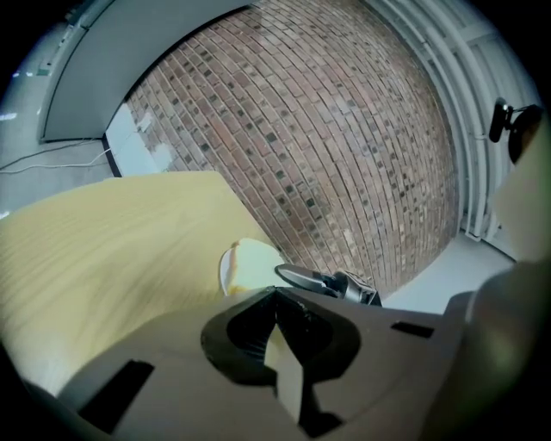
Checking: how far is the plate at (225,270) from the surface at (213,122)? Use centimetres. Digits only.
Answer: 72.1
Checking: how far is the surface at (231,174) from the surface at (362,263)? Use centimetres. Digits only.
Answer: 105.9
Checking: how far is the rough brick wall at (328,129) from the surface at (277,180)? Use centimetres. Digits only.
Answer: 37.7
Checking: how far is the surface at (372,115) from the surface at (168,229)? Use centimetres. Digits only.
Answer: 99.5
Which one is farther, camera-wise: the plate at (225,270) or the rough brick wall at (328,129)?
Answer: rough brick wall
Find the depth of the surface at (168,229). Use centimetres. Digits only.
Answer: 15.5
